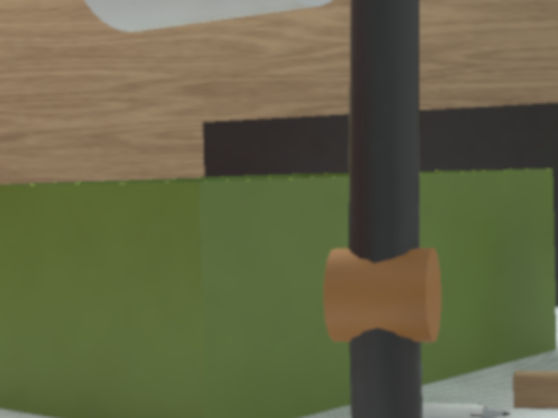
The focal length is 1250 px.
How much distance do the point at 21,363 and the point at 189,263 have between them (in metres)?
0.257

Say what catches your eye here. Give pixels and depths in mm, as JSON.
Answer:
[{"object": "block", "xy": [546, 390], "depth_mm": 1152}]

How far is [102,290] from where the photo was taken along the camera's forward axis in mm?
1143

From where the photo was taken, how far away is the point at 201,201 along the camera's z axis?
3.468 ft

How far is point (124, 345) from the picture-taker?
3.694 ft

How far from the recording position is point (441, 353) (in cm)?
132.4

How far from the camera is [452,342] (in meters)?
1.340

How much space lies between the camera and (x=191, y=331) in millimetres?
1069

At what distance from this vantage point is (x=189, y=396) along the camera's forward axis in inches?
42.26

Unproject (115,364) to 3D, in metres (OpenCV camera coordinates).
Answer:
(-0.146, 0.140, 1.135)

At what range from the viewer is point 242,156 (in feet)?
7.587

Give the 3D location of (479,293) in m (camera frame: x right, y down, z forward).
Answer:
(0.222, 0.093, 1.380)
